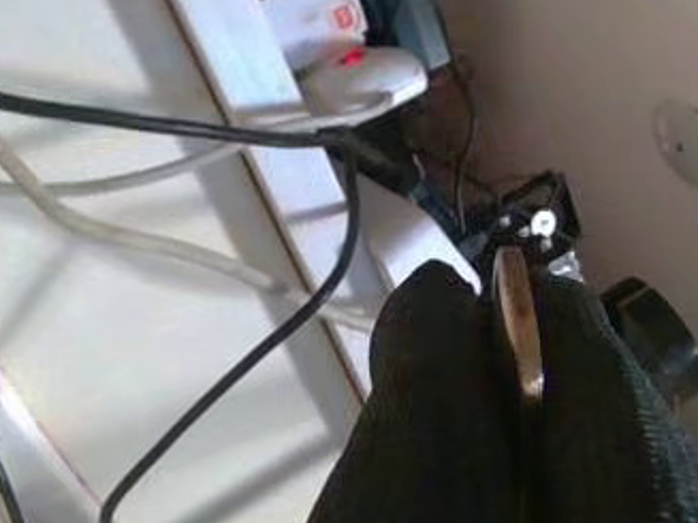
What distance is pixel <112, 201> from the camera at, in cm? Estimated at 45.0 cm.
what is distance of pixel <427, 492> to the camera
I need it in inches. 2.5 in.
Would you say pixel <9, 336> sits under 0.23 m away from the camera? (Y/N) N
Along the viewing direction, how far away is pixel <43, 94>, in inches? Pixel <43, 94> sits about 16.5 in away.
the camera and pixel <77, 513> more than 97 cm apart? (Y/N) N
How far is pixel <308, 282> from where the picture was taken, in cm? Pixel <308, 282> sits about 48.1 cm away.
